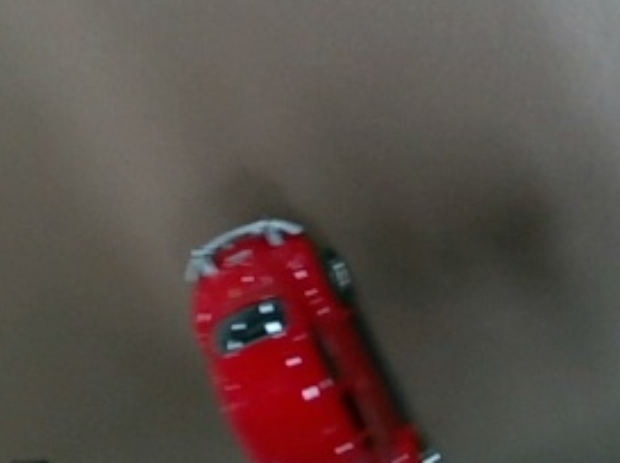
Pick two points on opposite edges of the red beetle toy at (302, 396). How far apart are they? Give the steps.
Physical size ≈ 4.9 cm
Edge pixels: (233, 430), (378, 360)
Size in pixels = √((378 - 233)² + (430 - 360)²) = 161 px
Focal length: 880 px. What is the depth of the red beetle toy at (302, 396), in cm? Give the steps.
Distance from the camera = focal length × physical size / size in pixels = 880 × 4.9 / 161 = 26.8 cm
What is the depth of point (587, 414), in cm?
27.5
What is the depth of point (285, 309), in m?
0.249
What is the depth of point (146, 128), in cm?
27.5
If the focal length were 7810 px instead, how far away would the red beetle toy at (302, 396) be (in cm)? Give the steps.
Distance from the camera = focal length × physical size / size in pixels = 7810 × 4.9 / 161 = 237.7 cm
